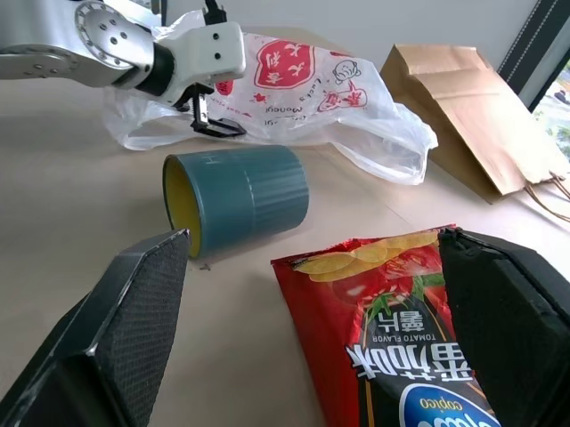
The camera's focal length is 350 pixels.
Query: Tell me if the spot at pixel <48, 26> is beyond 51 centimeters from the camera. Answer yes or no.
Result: no
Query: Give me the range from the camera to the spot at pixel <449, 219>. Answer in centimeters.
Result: I'd say 35 centimeters.
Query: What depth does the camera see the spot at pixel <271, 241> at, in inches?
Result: Close to 11 inches.
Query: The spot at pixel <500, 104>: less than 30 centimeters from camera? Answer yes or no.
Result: no
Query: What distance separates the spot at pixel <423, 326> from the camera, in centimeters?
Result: The depth is 19 centimeters.
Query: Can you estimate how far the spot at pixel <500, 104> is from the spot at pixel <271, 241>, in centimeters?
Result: Estimated: 41 centimeters.
